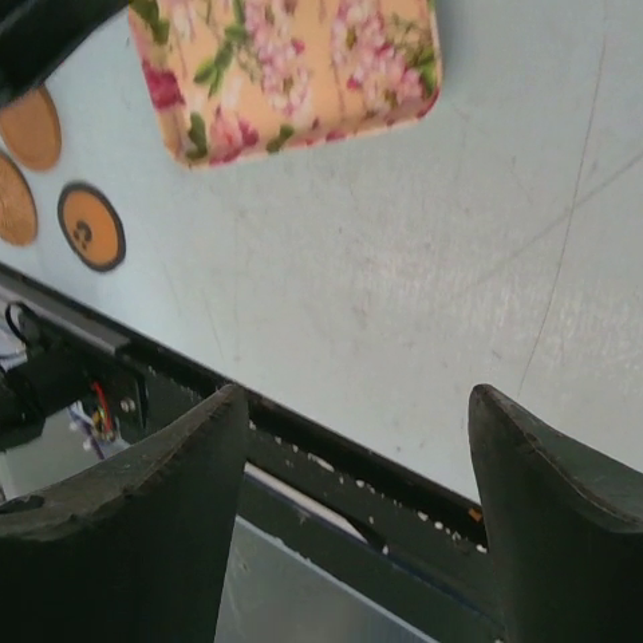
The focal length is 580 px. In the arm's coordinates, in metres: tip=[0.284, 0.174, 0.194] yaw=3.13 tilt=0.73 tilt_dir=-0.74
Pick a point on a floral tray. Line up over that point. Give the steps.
Floral tray: at (276, 74)
Spot straight below the gripper: (562, 229)
Gap right in the picture ≈ -0.175 m
Gap up in the picture ≈ 0.073 m
Picture right, in the arm's axes = (cos(yaw), sin(yaw)) = (cos(3.13), sin(3.13)) = (-1.000, 0.012)
Picture up, in the arm's axes = (-sin(yaw), cos(yaw)) = (-0.012, -1.000)
Move = gap right × picture right + gap up × picture up = -0.175 × (-1.000, 0.012) + 0.073 × (-0.012, -1.000) = (0.174, -0.075) m
New position = tip + move = (0.284, 0.174) + (0.174, -0.075) = (0.458, 0.099) m
Distance to move = √(0.174² + (-0.075)²) = 0.189 m
Already lined up (within 0.02 m)? 0.189 ≥ 0.02, so no
